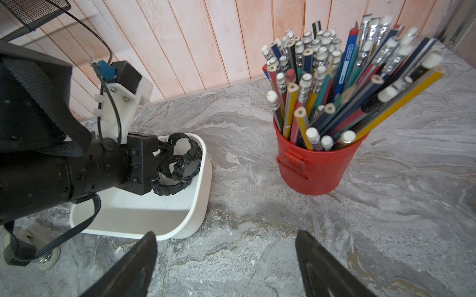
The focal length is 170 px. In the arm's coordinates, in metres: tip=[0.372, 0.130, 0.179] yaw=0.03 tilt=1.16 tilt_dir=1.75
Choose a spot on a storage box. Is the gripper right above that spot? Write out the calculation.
Storage box: at (203, 180)
Where the gripper would land: (269, 267)
Gap right in the picture ≈ -0.077 m
Gap up in the picture ≈ 0.099 m
Picture right, in the arm's axes = (cos(yaw), sin(yaw)) = (cos(0.03), sin(0.03)) = (1.000, 0.030)
Picture up, in the arm's axes = (-sin(yaw), cos(yaw)) = (-0.030, 1.000)
Move = gap right * picture right + gap up * picture up = -0.077 * (1.000, 0.030) + 0.099 * (-0.030, 1.000) = (-0.080, 0.097) m
Target = tip + move = (0.372, 0.130) + (-0.080, 0.097) = (0.292, 0.227) m
Distance to move = sqrt((-0.080)^2 + 0.097^2) = 0.126 m
Lined up (within 0.02 m)? 0.126 >= 0.02, so no
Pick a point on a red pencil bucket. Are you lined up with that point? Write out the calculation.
Red pencil bucket: at (317, 170)
Where the gripper would land: (269, 267)
Gap right in the picture ≈ 0.076 m
Gap up in the picture ≈ 0.080 m
Picture right, in the arm's axes = (cos(yaw), sin(yaw)) = (cos(0.03), sin(0.03)) = (1.000, 0.030)
Picture up, in the arm's axes = (-sin(yaw), cos(yaw)) = (-0.030, 1.000)
Move = gap right * picture right + gap up * picture up = 0.076 * (1.000, 0.030) + 0.080 * (-0.030, 1.000) = (0.074, 0.082) m
Target = tip + move = (0.372, 0.130) + (0.074, 0.082) = (0.446, 0.212) m
Distance to move = sqrt(0.074^2 + 0.082^2) = 0.110 m
Lined up (within 0.02 m)? 0.110 >= 0.02, so no
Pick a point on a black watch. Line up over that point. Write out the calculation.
Black watch: at (185, 164)
Where the gripper would land: (269, 267)
Gap right in the picture ≈ -0.110 m
Gap up in the picture ≈ 0.129 m
Picture right, in the arm's axes = (cos(yaw), sin(yaw)) = (cos(0.03), sin(0.03)) = (1.000, 0.030)
Picture up, in the arm's axes = (-sin(yaw), cos(yaw)) = (-0.030, 1.000)
Move = gap right * picture right + gap up * picture up = -0.110 * (1.000, 0.030) + 0.129 * (-0.030, 1.000) = (-0.114, 0.126) m
Target = tip + move = (0.372, 0.130) + (-0.114, 0.126) = (0.258, 0.256) m
Distance to move = sqrt((-0.114)^2 + 0.126^2) = 0.170 m
Already lined up (within 0.02 m)? 0.170 >= 0.02, so no
